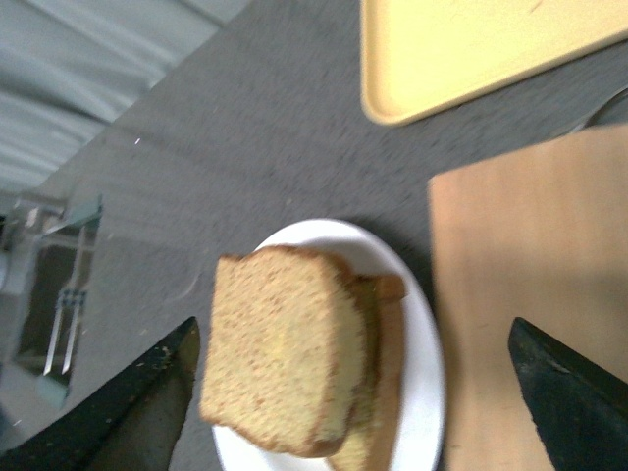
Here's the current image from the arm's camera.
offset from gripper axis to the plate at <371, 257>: right by 23 mm, down by 46 mm
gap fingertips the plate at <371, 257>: 118 mm
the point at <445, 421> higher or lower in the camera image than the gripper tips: lower
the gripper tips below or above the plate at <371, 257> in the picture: below
